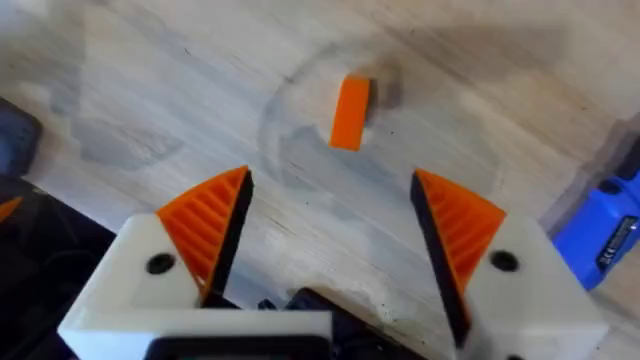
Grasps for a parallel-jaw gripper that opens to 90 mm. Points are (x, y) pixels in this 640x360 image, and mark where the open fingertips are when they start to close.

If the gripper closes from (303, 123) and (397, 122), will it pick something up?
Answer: Yes

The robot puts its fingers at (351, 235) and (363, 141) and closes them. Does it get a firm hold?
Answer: No

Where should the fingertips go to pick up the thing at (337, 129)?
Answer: [[320, 107], [381, 116]]

